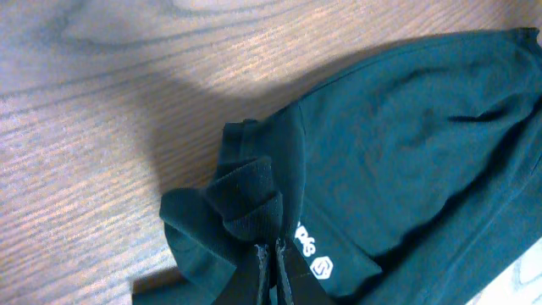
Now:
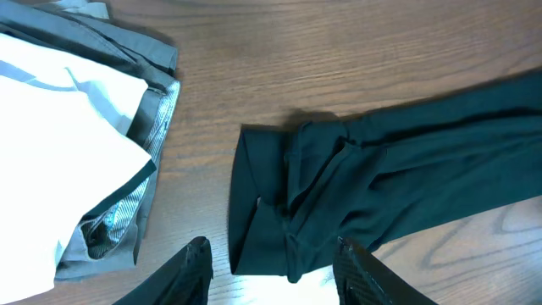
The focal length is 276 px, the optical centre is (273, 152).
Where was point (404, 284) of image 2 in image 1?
on the gripper
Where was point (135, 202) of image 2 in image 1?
out of view
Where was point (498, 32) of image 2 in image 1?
[462, 33]
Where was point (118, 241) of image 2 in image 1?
out of view
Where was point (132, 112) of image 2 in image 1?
out of view
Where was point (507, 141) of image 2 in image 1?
[508, 177]
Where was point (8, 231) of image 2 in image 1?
out of view
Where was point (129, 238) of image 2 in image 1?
out of view
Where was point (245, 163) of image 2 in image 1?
out of view
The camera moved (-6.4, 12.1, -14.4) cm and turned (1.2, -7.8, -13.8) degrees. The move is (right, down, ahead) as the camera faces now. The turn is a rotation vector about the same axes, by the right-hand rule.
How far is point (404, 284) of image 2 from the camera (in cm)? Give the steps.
Same point in image 1: it moves with the camera, so can't triangulate
Depth by eye ≈ 6.1 cm
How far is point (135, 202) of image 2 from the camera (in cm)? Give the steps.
Same point in image 1: out of view, so can't triangulate
Depth by eye ≈ 29.9 cm
